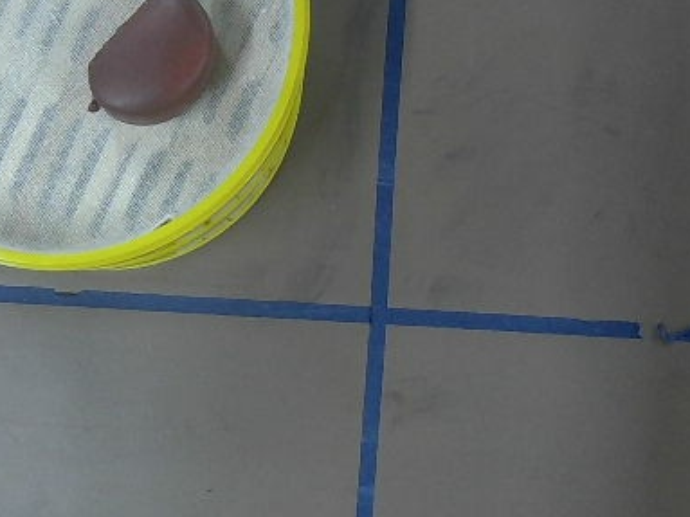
- viewer distance to the spot at column 570, row 400: 50 centimetres
- the spot at column 209, row 53/the spot at column 386, row 371 farther from lens: the spot at column 386, row 371
- camera depth of the spot at column 326, row 391: 49 centimetres
- the spot at column 218, row 209 z distance from camera: 37 centimetres
- line length the spot at column 570, row 400 to the spot at column 326, row 391: 14 centimetres
